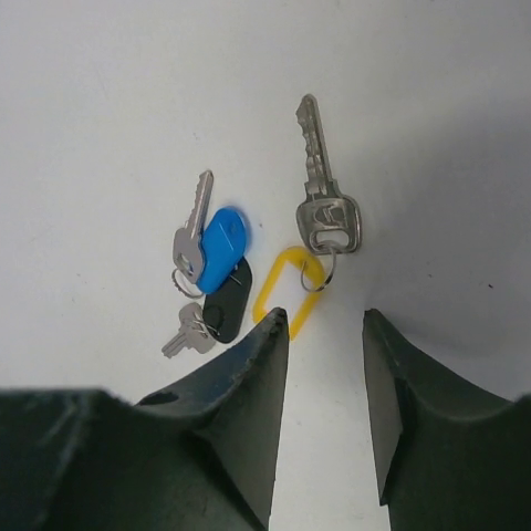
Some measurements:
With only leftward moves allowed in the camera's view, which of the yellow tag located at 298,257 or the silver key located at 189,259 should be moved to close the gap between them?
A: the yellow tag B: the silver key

A: the yellow tag

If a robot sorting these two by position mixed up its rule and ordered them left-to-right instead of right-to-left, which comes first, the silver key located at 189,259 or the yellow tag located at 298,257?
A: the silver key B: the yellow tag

A: the silver key

